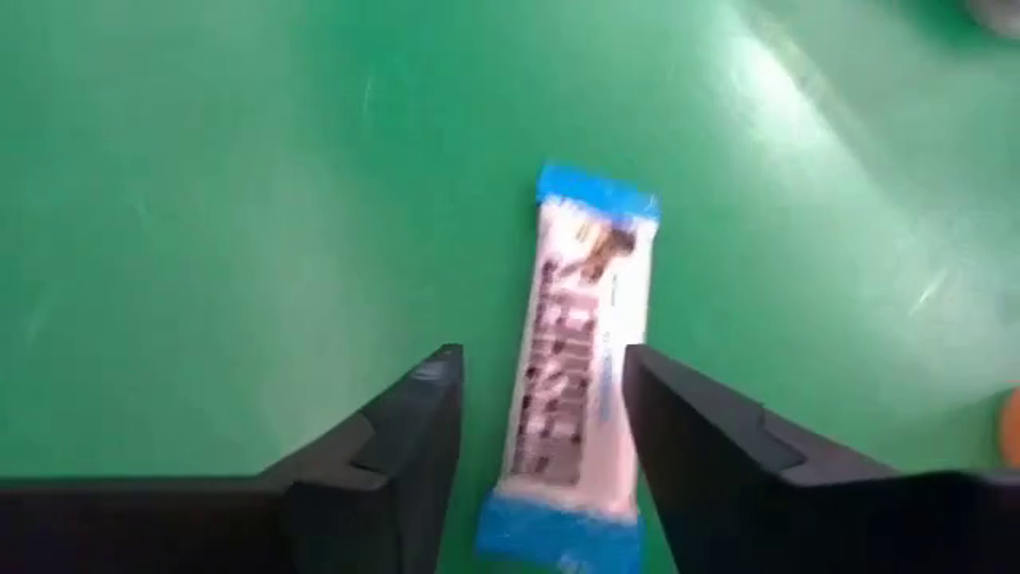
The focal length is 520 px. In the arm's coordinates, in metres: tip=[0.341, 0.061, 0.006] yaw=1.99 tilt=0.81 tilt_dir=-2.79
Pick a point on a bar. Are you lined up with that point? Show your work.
Bar: at (576, 359)
Spot straight below the gripper: (551, 385)
Error right in the picture: about 0.006 m
Error up in the picture: about 0.006 m
Picture right, in the arm's axes = (cos(yaw), sin(yaw)) = (cos(1.99), sin(1.99)) = (-0.407, 0.913)
Picture up, in the arm's axes = (-sin(yaw), cos(yaw)) = (-0.913, -0.407)
Move = error right * picture right + error up * picture up = 0.006 * (-0.407, 0.913) + 0.006 * (-0.913, -0.407) = (-0.008, 0.003) m
Goal = tip + move = (0.341, 0.061) + (-0.008, 0.003) = (0.333, 0.064) m
Length of the move = sqrt((-0.008)^2 + 0.003^2) = 0.009 m
Lined up (within 0.02 m)? 0.009 < 0.02, so yes
